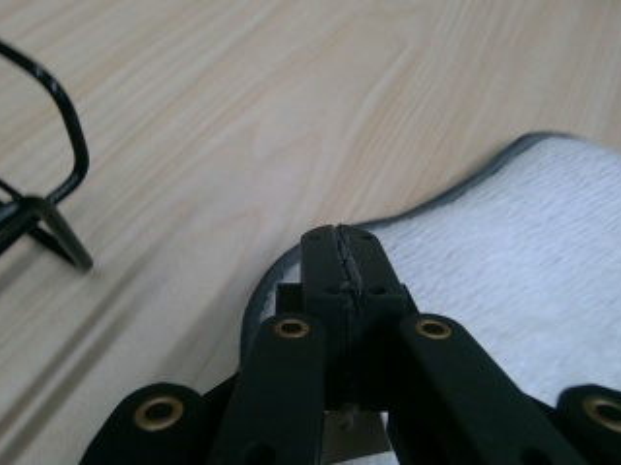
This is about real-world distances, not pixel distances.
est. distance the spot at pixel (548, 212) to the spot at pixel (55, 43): 19.7 centimeters.
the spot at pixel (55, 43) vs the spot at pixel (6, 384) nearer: The spot at pixel (6, 384).
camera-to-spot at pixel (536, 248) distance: 13.9 centimeters.
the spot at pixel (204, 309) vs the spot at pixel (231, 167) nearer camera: The spot at pixel (204, 309).
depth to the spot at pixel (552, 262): 13.8 centimeters.
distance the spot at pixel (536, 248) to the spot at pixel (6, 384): 16.2 centimeters.
